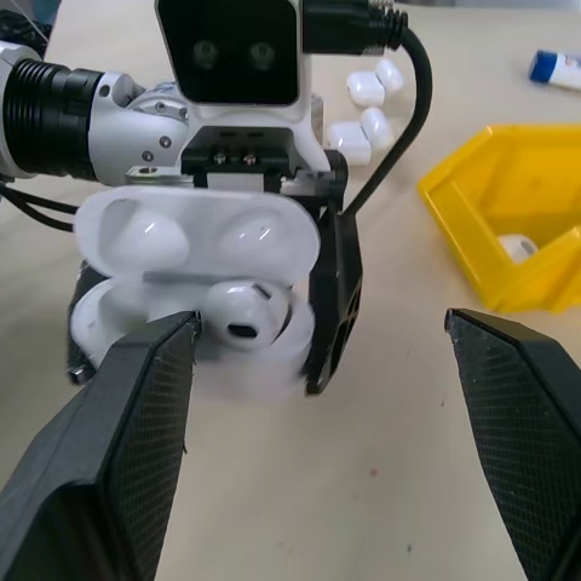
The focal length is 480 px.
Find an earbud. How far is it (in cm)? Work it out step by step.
Position in the image: (245, 314)
Opposite edges: (202, 314), (289, 314)
Apparent size = 289 - 202 = 87 px
True size ≈ 2.2 cm
Distance from the camera = focal length * true size / apparent size = 480 * 2.2 / 87 = 12.1 cm
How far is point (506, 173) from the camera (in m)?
0.366
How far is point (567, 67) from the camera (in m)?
0.578
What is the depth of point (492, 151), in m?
0.349
